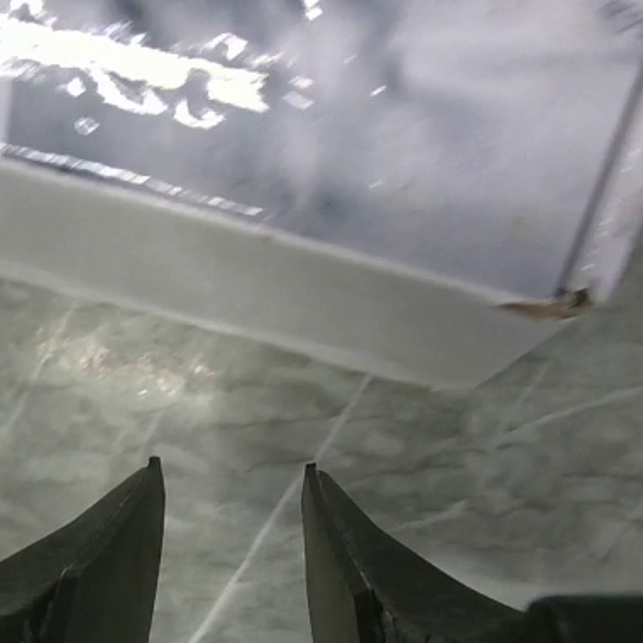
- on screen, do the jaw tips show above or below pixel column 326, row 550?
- above
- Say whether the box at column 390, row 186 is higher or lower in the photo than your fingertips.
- higher
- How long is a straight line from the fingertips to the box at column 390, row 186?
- 7.7 centimeters
